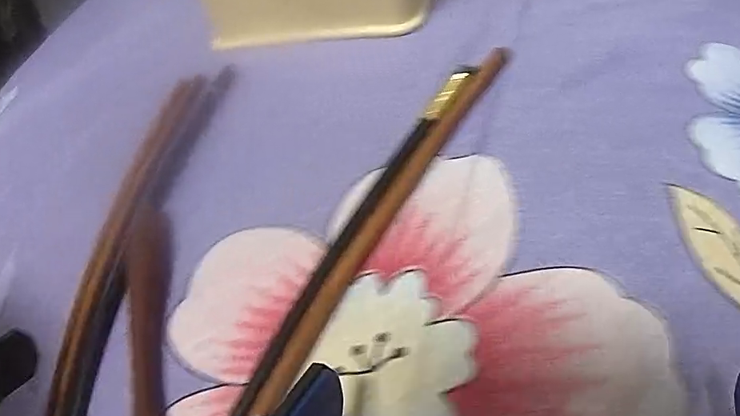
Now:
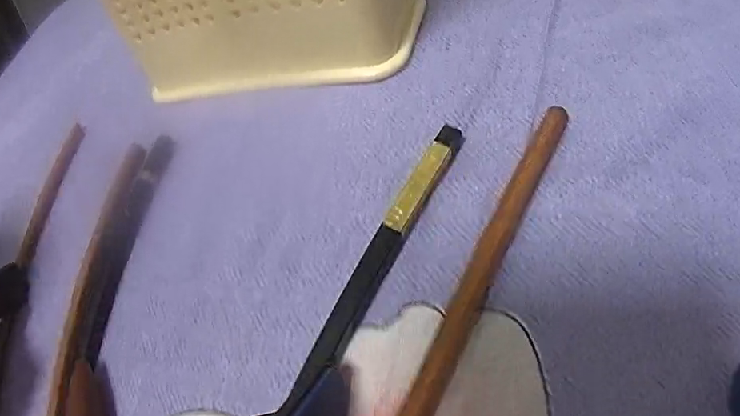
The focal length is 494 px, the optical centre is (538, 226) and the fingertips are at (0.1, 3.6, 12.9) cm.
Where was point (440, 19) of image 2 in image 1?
[446, 0]
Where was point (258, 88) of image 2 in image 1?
[306, 39]
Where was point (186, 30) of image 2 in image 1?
out of view
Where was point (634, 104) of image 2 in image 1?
[583, 50]
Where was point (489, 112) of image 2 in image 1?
[479, 53]
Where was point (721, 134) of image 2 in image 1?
[644, 68]
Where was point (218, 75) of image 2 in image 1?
[275, 28]
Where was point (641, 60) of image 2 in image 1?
[590, 26]
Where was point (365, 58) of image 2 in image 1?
[392, 19]
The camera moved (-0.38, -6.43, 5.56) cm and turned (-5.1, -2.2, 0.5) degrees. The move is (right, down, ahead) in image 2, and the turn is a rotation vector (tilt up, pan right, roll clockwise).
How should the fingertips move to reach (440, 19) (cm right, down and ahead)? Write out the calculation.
Same point in image 1: (446, 0)
Lens distortion: too large to triangulate
Depth ≈ 19.5 cm
Right of the camera ≈ -4.2 cm
Down from the camera ≈ -8.9 cm
From the fingertips = (right, down, depth) - fingertips = (-4.2, -8.9, 19.5) - (0.1, 3.6, 12.9) = (-4.3, -12.5, 6.6) cm
Would the fingertips close on that exact spot? no
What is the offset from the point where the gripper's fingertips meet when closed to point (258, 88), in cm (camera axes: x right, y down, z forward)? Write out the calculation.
Same point in image 1: (306, 39)
Lens distortion: too large to triangulate
Depth ≈ 17.2 cm
Right of the camera ≈ -11.4 cm
Down from the camera ≈ -5.6 cm
From the fingertips = (right, down, depth) - fingertips = (-11.4, -5.6, 17.2) - (0.1, 3.6, 12.9) = (-11.5, -9.2, 4.3) cm
Would the fingertips close on that exact spot? no
